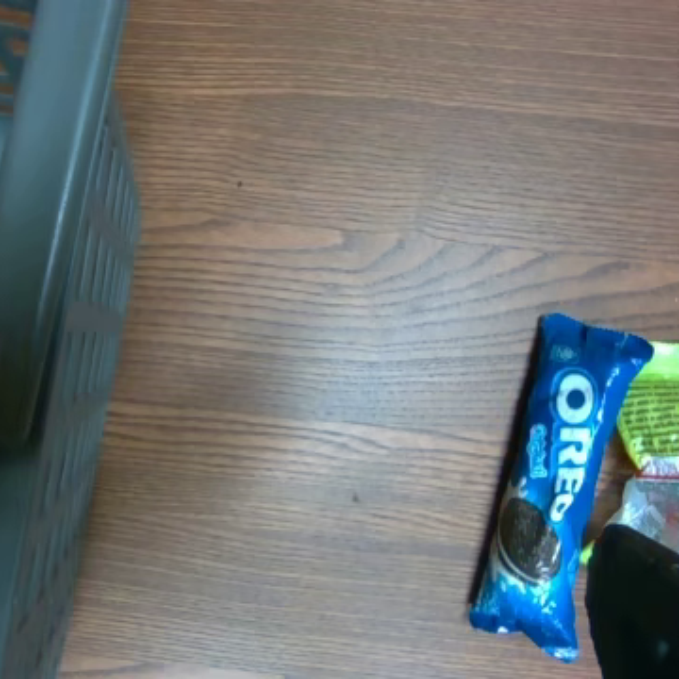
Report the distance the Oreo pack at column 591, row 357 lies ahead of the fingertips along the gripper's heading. approx. 25.3 cm
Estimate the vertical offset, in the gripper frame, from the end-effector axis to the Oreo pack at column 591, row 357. 9.7 cm down
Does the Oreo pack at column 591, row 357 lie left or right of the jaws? right
